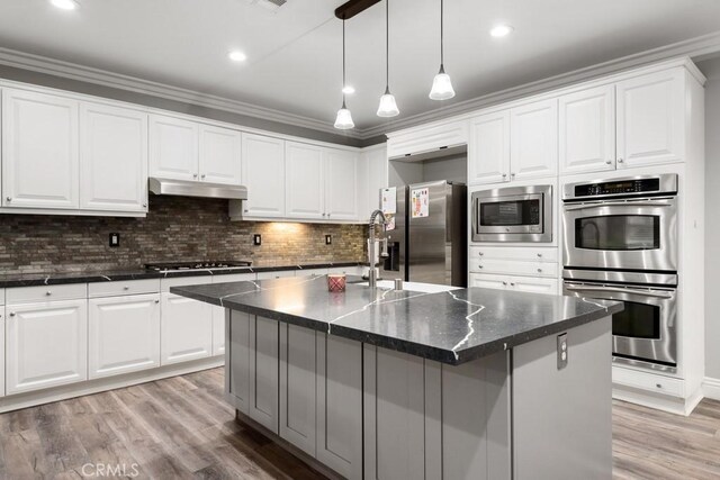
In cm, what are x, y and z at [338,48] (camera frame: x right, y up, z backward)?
(-17, 147, -338)

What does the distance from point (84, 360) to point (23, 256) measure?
3.40ft

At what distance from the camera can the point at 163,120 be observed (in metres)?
3.98

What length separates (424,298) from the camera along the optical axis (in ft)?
6.82

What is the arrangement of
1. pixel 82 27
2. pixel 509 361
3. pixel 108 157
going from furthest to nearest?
pixel 108 157, pixel 82 27, pixel 509 361

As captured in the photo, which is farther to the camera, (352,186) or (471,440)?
(352,186)

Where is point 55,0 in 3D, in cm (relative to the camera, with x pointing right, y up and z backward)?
(-186, 147, -268)

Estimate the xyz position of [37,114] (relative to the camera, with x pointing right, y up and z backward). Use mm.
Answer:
(-2452, 959, -3334)

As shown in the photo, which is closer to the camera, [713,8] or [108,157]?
[713,8]

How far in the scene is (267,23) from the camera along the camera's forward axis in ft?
9.80

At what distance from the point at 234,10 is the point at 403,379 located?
8.23ft

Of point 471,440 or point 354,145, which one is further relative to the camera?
point 354,145

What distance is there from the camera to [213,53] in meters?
3.46

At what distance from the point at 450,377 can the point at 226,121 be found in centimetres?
405

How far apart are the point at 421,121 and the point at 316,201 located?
1.55m

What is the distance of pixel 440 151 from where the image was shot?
4418 millimetres

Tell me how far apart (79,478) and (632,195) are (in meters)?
3.72

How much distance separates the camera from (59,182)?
11.3 feet

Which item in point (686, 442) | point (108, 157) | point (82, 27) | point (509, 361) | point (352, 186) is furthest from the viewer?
point (352, 186)

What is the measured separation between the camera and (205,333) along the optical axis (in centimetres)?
395

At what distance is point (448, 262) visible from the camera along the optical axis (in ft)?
13.1

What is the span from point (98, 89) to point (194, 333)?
2.32 meters

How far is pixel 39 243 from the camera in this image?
11.9 feet
